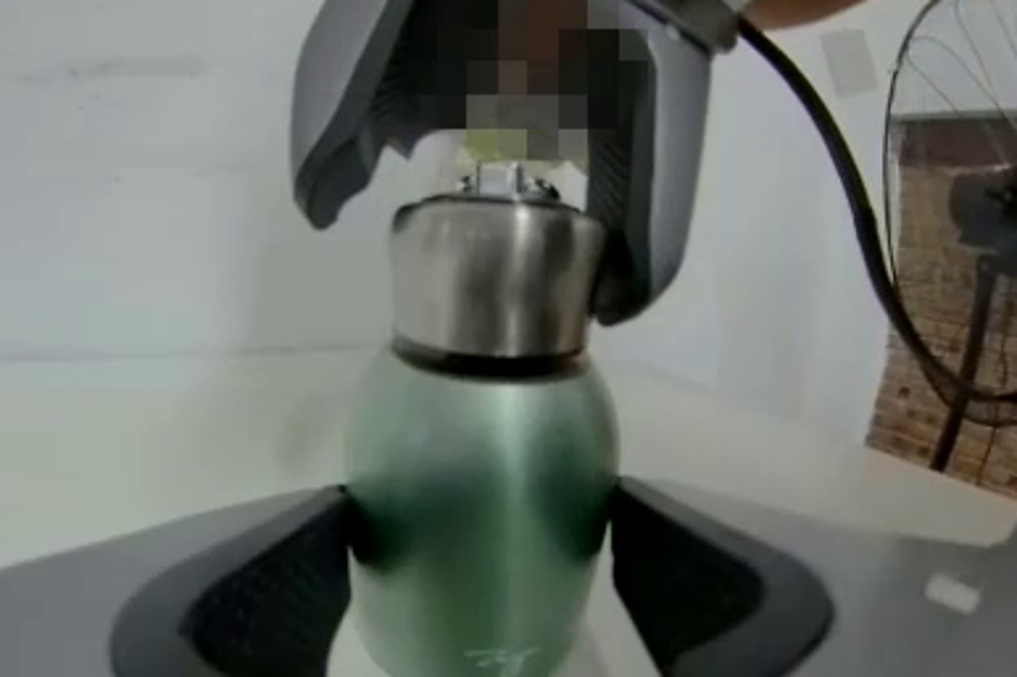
Operator: What's the camera depth reading for the travel cup? Use a full sentence.
Robot: Judging by eye, the travel cup is 9 cm from the camera.
Operator: narrower than 2 cm, the lid? Reply YES or NO.
Robot: NO.
Operator: Please report the distance between the lens and the lid. Use a full sentence.
Robot: The lid has a depth from the camera of 9 cm.
Operator: Checking: how far is the travel cup at x=483, y=496 from the lid at x=494, y=283? Use a full sentence.
Robot: Taking depth into account, the travel cup and the lid are 5 cm apart.
